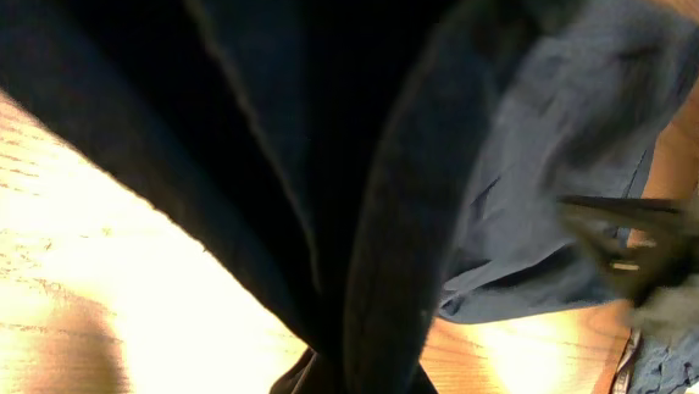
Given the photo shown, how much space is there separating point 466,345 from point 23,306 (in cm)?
35.1

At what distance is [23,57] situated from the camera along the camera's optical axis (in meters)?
0.186

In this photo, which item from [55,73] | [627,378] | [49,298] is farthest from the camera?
[627,378]

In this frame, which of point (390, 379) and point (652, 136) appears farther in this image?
point (652, 136)

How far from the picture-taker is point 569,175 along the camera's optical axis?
35.3 centimetres

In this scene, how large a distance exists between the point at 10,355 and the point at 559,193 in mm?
420

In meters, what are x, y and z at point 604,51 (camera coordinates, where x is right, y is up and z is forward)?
(0.212, 0.121, 0.321)

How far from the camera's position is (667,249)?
0.739ft

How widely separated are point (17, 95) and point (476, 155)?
0.921 feet

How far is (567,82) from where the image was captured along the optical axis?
31.7 centimetres

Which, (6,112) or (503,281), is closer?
(6,112)

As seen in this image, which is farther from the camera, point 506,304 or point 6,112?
point 506,304

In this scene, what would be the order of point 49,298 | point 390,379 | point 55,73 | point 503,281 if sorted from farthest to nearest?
1. point 503,281
2. point 49,298
3. point 55,73
4. point 390,379

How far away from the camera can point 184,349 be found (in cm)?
27.4

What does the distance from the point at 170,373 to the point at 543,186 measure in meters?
0.334

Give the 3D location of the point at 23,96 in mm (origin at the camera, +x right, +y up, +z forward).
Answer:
(-156, 48, 195)

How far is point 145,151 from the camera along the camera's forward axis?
21.9 cm

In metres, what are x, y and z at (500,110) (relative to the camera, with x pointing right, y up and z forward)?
(0.116, 0.066, 0.300)

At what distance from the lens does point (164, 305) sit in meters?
0.258

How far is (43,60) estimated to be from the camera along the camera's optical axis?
7.41 inches

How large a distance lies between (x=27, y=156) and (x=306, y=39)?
158mm

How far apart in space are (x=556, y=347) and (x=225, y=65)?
46.0 centimetres

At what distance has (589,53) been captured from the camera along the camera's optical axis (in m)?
0.315
